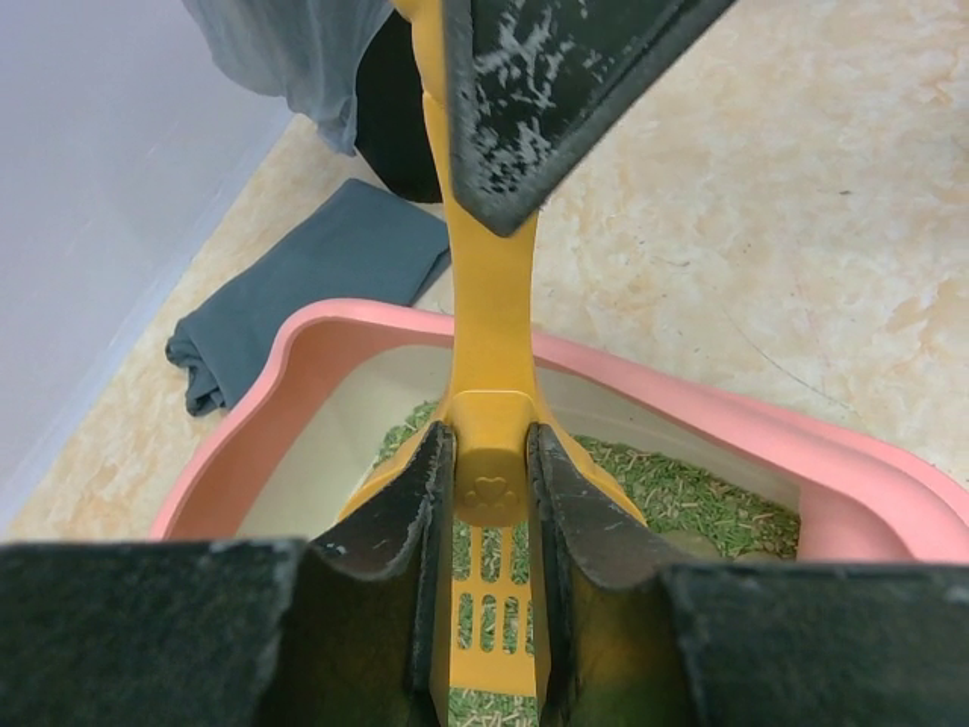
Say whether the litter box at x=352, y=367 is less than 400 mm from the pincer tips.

yep

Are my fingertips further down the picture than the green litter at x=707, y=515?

nope

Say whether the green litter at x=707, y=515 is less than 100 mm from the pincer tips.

nope

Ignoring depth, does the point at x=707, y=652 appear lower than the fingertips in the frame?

yep

